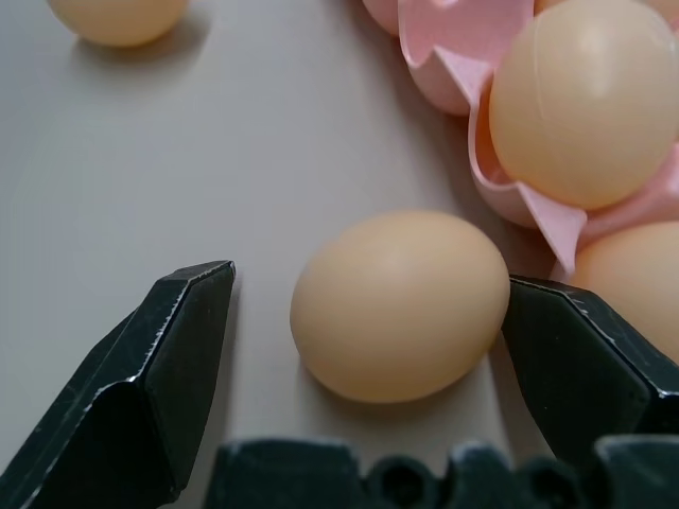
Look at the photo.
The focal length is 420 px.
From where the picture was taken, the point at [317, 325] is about 3.2 in away.
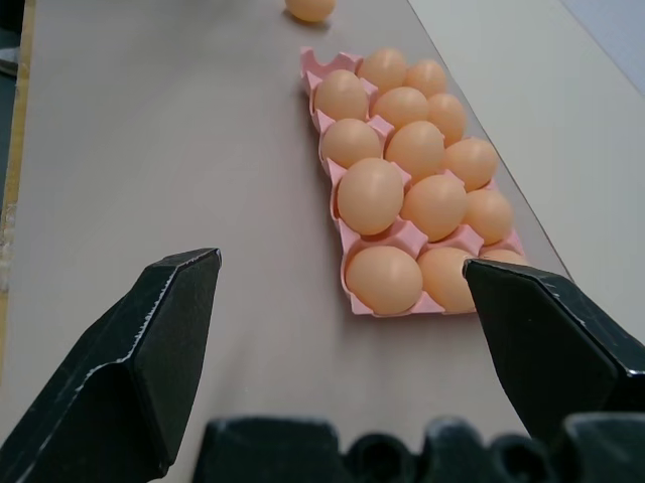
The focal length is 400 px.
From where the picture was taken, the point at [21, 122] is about 9.3 in away.
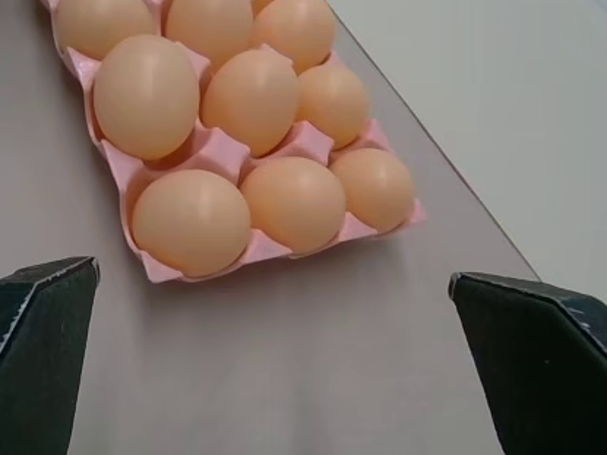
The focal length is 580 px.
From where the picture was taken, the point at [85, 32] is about 8.6 in away.
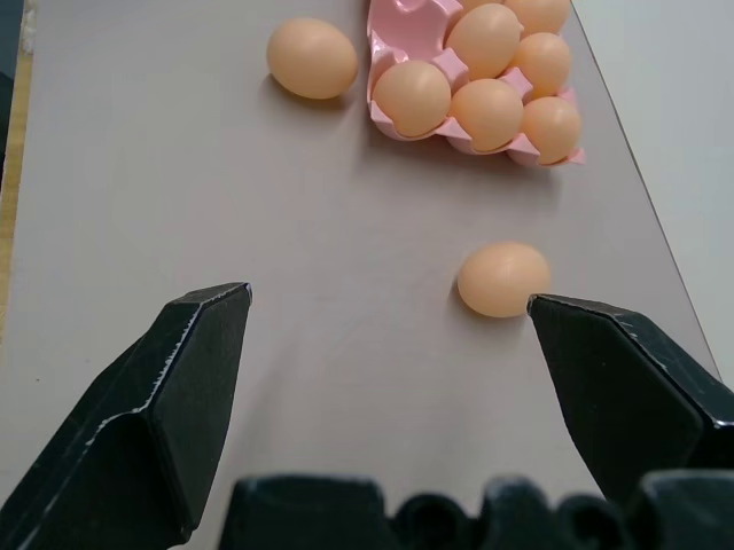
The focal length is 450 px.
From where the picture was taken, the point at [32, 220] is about 7.3 in away.
